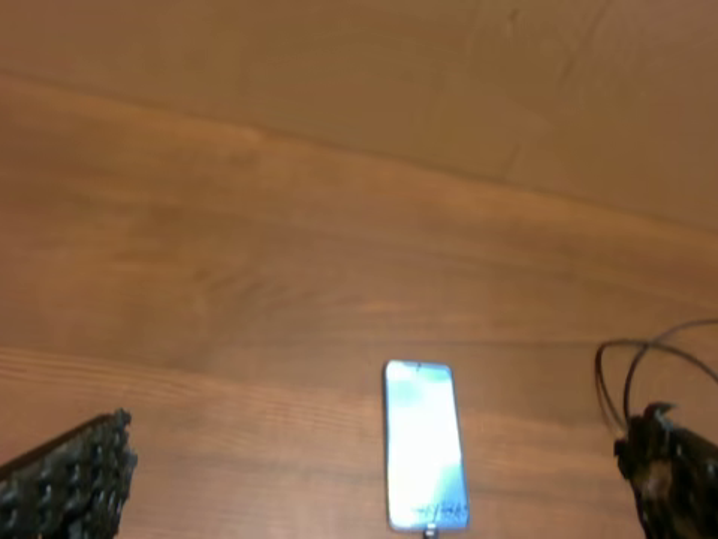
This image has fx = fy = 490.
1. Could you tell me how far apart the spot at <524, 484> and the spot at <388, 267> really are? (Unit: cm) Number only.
28.0
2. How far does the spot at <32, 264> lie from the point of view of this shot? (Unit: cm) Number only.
49.5
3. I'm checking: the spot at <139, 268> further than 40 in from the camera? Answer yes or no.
No.
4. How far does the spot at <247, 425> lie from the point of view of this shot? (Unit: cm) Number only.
45.2
